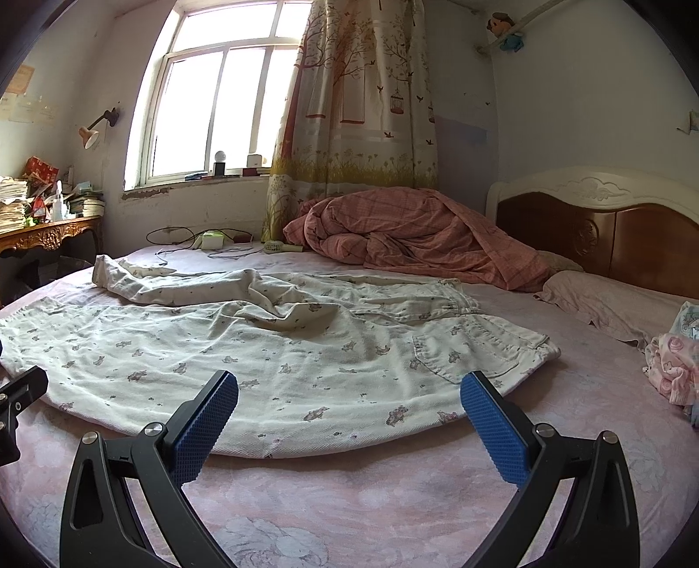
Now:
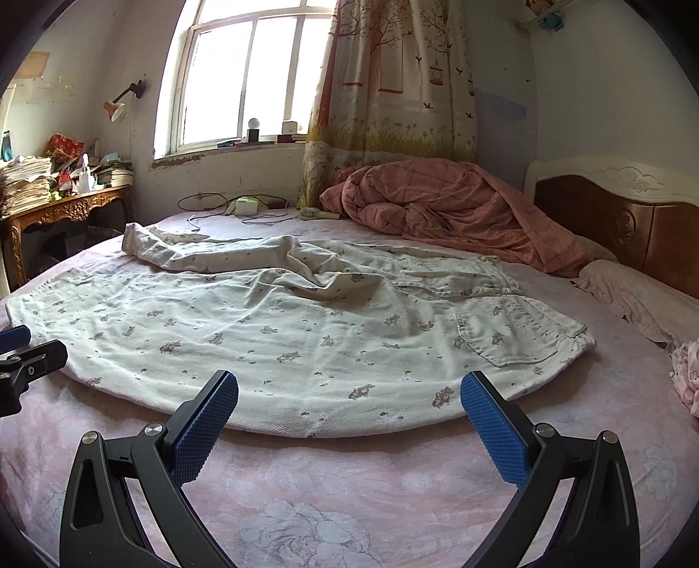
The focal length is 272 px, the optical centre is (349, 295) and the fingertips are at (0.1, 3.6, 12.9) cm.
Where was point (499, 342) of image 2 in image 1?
[456, 360]
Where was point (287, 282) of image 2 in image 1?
[247, 314]
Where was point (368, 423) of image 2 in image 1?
[323, 443]
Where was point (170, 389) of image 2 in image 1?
[137, 414]
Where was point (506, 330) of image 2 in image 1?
[464, 348]
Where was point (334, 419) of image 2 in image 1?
[290, 440]
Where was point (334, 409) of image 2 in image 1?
[289, 431]
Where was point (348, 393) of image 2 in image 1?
[304, 416]
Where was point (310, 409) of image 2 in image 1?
[267, 431]
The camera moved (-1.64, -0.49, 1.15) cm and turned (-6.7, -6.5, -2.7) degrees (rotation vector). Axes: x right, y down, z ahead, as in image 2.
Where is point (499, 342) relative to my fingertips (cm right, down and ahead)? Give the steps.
In image 1: (456, 360)
Lens distortion: too large to triangulate
Estimated depth ≈ 26.9 cm
Right of the camera ≈ 16.9 cm
Down from the camera ≈ 5.4 cm
From the fingertips = (right, down, depth) − fingertips = (16.9, 5.4, 26.9) − (0.1, 3.6, 12.9) = (16.8, 1.8, 14.0) cm
Between the fingers? no
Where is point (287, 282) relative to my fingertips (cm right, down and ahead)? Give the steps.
In image 1: (247, 314)
Lens distortion: small
Corrected for the turn = (247, 314) rotated by (6.7, 6.5, 2.7) degrees = (281, 278)
Parallax in x = 281 − 287 = -6 px, too small to triangulate
Estimated depth ≈ 37.1 cm
Right of the camera ≈ -8.7 cm
Down from the camera ≈ -1.8 cm
From the fingertips = (right, down, depth) − fingertips = (-8.7, -1.8, 37.1) − (0.1, 3.6, 12.9) = (-8.8, -5.4, 24.2) cm
Between the fingers? no
